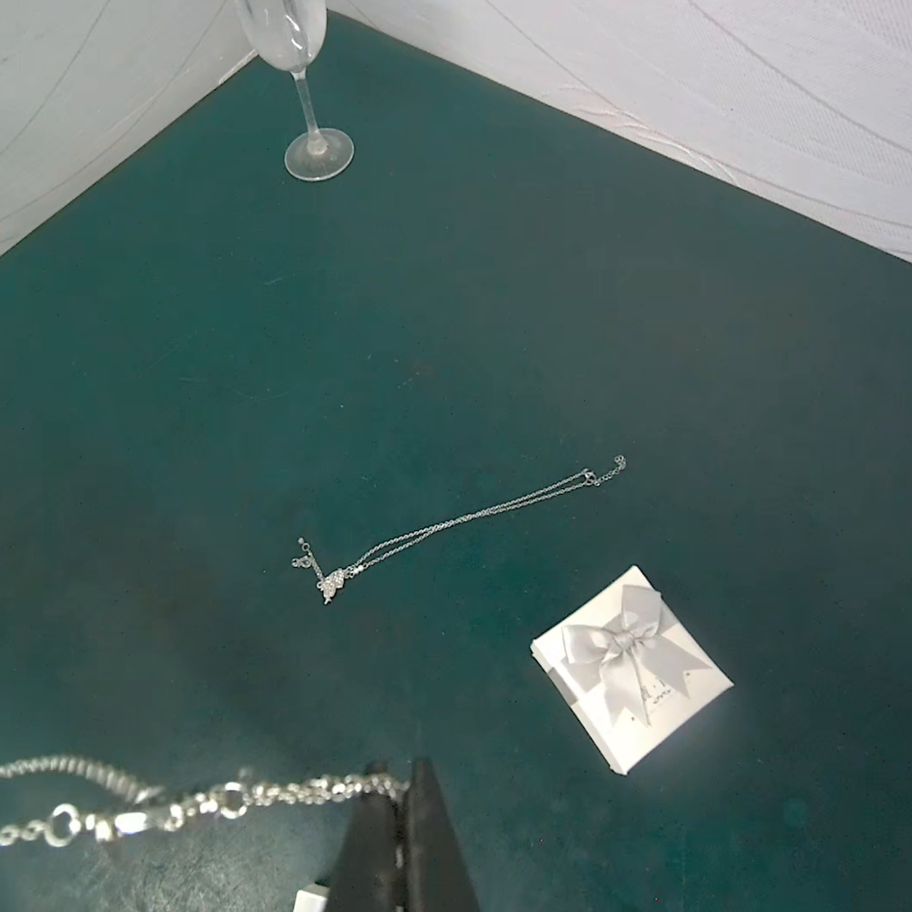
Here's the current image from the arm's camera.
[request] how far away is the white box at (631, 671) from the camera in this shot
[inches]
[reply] 12.3in
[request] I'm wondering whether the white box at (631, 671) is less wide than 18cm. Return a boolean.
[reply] true
